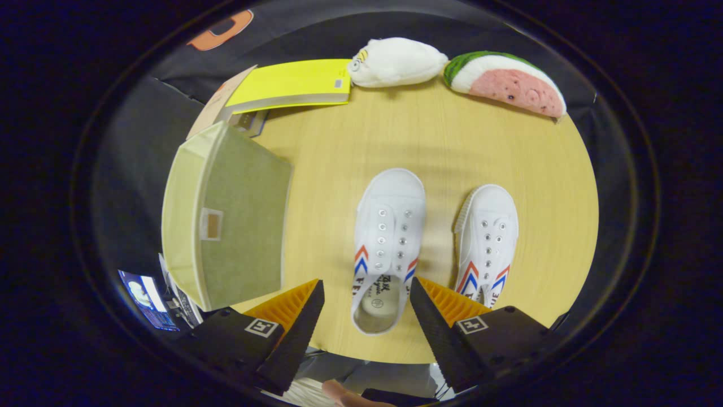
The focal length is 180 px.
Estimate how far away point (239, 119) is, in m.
0.276
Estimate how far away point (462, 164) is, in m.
0.241
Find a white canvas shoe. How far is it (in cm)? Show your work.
Pixel: (392, 207)
Opposite edges: (356, 248), (418, 255)
Apparent span = sqrt((418 - 356)^2 + (255 - 248)^2) = 62 px
Real span ≈ 7.3 cm
Depth = focal length * real span / apparent span = 180 * 7.3 / 62 = 21.2 cm
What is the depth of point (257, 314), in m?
0.078
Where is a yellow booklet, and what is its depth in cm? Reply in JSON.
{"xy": [305, 82], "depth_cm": 26.5}
